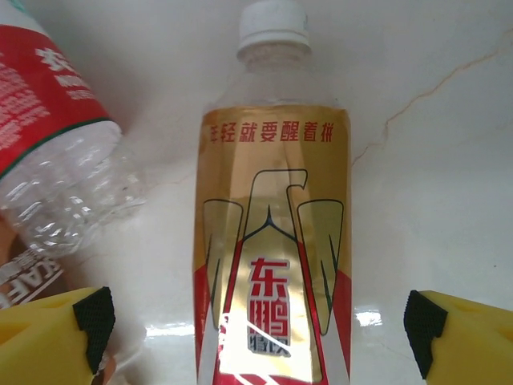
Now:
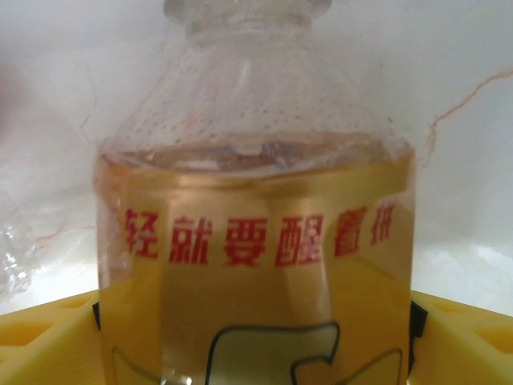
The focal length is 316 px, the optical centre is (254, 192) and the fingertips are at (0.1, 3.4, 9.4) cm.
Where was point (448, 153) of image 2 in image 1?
[397, 141]
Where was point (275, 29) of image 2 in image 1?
[285, 61]
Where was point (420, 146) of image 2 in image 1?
[378, 136]
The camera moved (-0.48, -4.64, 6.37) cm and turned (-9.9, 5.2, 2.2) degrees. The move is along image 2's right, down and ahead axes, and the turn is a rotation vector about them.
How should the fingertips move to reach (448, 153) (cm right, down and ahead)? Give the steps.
Same point in image 1: (397, 141)
Lens distortion: small
Corrected for the turn = (397, 141) rotated by (9.9, -5.2, -2.2) degrees = (366, 81)
Parallax in x = 366 - 448 = -82 px
Pixels from centre = 366 - 254 = 112 px
Depth = (focal length * move right - pixels from centre * move ahead) / parallax = (316 * (-0.48) - 112 * 6.37) / (-82) = (-151.68 - 713.44) / (-82) = -865.12 / (-82) = 10.6 cm
Right of the camera = (x - centre x) * depth / focal length = (448 - 254) * 10.6 / 316 = 6.5 cm
Down from the camera = (y - centre y) * depth / focal length = (153 - 192) * 10.6 / 316 = -1.3 cm
From the fingertips = (right, down, depth) - fingertips = (6.5, -1.3, 10.6) - (0.1, 3.4, 9.4) = (6.4, -4.7, 1.2) cm
Between the fingers? no
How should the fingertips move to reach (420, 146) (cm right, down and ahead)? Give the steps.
Same point in image 1: (378, 136)
Lens distortion: small
Corrected for the turn = (378, 136) rotated by (9.9, -5.2, -2.2) degrees = (348, 76)
Parallax in x = 348 - 420 = -72 px
Pixels from centre = 348 - 254 = 94 px
Depth = (focal length * move right - pixels from centre * move ahead) / parallax = (316 * (-0.48) - 94 * 6.37) / (-72) = (-151.68 - 598.78) / (-72) = -750.46 / (-72) = 10.4 cm
Right of the camera = (x - centre x) * depth / focal length = (420 - 254) * 10.4 / 316 = 5.5 cm
Down from the camera = (y - centre y) * depth / focal length = (146 - 192) * 10.4 / 316 = -1.5 cm
From the fingertips = (right, down, depth) - fingertips = (5.5, -1.5, 10.4) - (0.1, 3.4, 9.4) = (5.4, -4.9, 1.0) cm
Between the fingers? no
